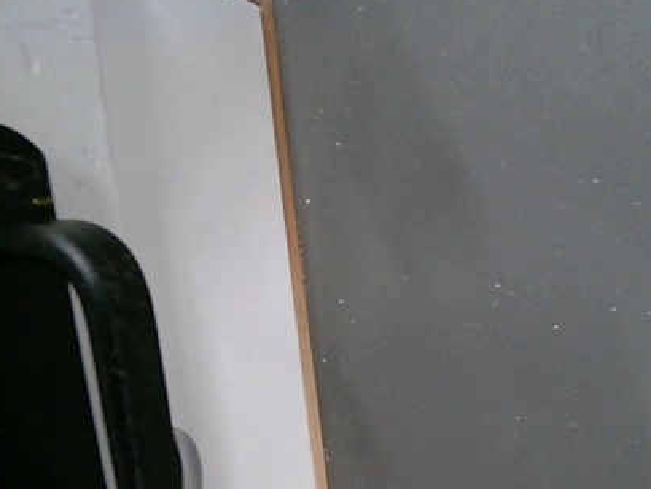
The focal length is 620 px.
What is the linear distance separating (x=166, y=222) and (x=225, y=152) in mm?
46

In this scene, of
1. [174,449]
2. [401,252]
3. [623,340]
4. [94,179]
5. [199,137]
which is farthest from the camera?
[401,252]

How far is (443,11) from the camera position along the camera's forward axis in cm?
24.6

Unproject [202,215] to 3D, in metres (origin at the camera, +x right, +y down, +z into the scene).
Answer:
(-0.040, -0.009, 0.209)

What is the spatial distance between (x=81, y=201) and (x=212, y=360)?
2.79 inches

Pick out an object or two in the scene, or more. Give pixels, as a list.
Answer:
- black wire handle [128,360]

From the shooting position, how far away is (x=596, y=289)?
23.4cm

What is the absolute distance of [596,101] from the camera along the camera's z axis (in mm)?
227

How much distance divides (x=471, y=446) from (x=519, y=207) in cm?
10.7

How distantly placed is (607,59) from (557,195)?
51mm

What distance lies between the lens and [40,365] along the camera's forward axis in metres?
0.143

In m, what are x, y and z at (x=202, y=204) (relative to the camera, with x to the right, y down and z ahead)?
(-0.040, -0.013, 0.209)

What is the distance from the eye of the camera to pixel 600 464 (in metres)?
0.241

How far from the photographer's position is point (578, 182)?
233 mm

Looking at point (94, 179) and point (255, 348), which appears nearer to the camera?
point (94, 179)

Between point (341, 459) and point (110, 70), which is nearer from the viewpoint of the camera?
point (110, 70)

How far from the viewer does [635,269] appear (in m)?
0.228

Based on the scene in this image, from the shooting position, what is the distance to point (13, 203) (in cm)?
14.2
